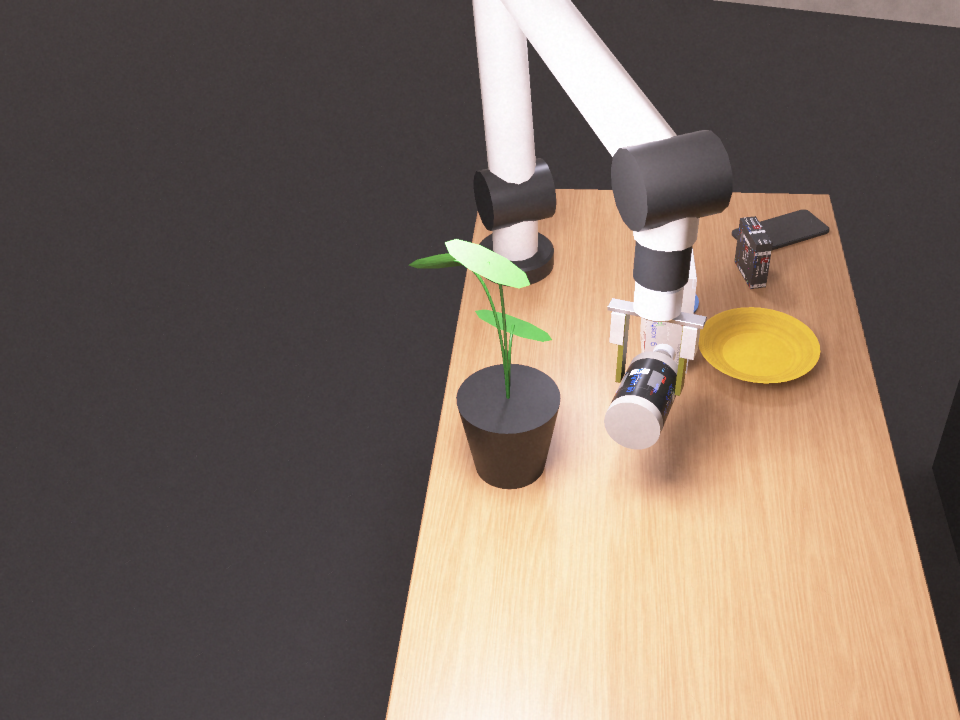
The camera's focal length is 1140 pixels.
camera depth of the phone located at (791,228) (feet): 6.3
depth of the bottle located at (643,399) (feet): 4.5
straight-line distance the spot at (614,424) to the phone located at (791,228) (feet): 2.3
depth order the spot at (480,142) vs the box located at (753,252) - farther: spot at (480,142)
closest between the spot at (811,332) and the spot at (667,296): spot at (667,296)
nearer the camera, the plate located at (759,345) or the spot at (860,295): plate located at (759,345)
